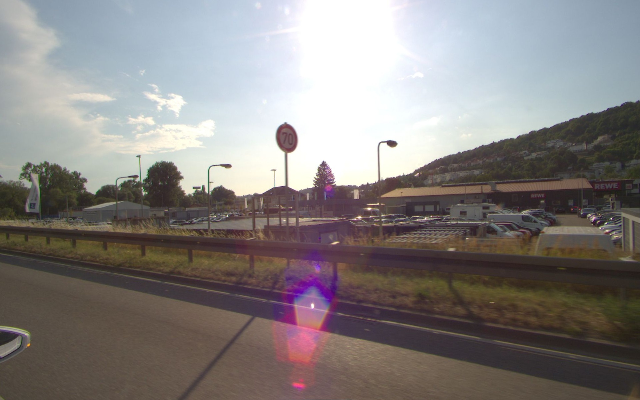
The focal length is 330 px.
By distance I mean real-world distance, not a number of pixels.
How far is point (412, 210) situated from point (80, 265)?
210 ft

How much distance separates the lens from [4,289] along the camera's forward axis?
6196 millimetres

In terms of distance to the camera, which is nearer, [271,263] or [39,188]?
[271,263]

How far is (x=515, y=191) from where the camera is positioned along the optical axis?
7894cm

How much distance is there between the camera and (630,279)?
3678 mm

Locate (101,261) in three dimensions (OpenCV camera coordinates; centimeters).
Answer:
(-577, 140, 863)

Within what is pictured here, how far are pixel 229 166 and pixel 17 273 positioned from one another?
1130 cm

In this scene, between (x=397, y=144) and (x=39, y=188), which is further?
(x=39, y=188)

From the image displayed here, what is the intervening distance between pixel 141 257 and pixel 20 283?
95.1 inches

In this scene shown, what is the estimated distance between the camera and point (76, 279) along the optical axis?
23.2ft

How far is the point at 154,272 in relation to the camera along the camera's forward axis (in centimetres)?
724

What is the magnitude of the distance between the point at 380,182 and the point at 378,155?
0.95 meters

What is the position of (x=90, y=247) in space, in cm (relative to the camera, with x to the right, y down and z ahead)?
(-785, 134, 1117)

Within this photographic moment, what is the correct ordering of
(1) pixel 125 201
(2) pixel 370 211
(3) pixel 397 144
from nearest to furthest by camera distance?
(3) pixel 397 144 < (2) pixel 370 211 < (1) pixel 125 201

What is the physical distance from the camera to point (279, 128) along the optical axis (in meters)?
6.93

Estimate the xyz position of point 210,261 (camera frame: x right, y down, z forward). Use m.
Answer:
(-2.77, 1.35, 8.25)

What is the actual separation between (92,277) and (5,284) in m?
1.50

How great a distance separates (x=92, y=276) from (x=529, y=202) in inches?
3499

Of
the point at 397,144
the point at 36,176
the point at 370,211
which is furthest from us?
the point at 370,211

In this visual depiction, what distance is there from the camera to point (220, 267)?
7.01m

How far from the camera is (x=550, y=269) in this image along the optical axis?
4.06 m

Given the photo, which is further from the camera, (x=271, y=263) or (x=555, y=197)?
(x=555, y=197)

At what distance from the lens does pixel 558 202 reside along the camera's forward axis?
74.4m
